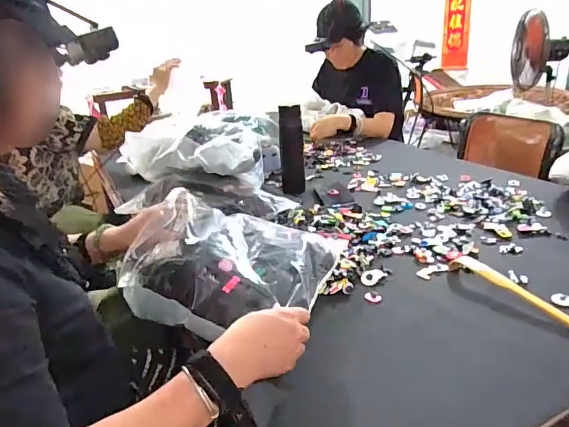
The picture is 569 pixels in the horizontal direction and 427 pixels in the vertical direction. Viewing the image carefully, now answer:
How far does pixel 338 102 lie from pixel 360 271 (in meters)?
1.204

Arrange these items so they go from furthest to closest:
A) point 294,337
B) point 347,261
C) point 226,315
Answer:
1. point 347,261
2. point 226,315
3. point 294,337

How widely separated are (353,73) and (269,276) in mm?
1347

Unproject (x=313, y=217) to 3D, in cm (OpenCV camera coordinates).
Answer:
(6.5, 0.8, 97.6)

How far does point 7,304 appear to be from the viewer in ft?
1.356

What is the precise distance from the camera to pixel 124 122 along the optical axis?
1.395 m

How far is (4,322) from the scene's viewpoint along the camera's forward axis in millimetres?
418

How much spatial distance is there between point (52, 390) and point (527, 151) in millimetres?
1803

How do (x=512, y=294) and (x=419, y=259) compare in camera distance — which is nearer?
(x=512, y=294)

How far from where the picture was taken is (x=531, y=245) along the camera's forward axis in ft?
2.722

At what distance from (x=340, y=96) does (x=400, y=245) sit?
1126mm

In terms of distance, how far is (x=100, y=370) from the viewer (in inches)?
24.58

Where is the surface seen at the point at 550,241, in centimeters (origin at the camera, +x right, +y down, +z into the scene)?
(49.8, 5.3, 83.9)

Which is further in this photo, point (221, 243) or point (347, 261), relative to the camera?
point (347, 261)

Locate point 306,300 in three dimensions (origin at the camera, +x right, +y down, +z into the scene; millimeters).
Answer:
(32, 123, 620)

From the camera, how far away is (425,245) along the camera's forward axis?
0.846 meters

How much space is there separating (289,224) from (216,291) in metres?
0.389

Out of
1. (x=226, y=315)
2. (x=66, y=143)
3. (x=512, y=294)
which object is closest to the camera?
(x=226, y=315)

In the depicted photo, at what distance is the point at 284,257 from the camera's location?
65.3cm

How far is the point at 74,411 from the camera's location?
21.74 inches

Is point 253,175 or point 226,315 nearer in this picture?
point 226,315

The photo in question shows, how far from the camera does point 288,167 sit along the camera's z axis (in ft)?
3.728

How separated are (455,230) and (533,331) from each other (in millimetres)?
289
